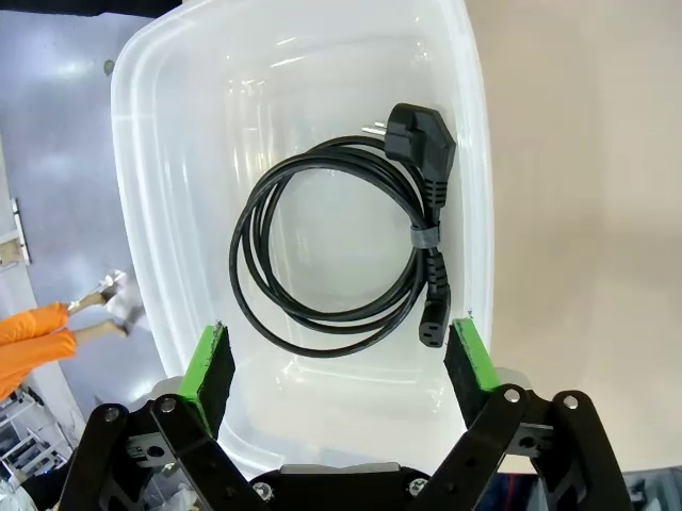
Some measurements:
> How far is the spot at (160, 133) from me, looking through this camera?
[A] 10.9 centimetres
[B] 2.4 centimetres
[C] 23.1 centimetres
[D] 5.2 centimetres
[C]
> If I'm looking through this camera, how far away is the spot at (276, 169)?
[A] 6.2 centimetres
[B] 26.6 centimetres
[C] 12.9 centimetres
[B]
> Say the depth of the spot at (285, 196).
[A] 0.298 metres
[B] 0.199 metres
[A]
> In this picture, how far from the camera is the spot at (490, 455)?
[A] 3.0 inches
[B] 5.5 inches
[A]
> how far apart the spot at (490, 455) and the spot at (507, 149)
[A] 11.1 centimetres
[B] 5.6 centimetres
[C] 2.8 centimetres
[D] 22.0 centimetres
[D]
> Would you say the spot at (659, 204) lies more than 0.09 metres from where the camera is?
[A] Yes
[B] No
[A]
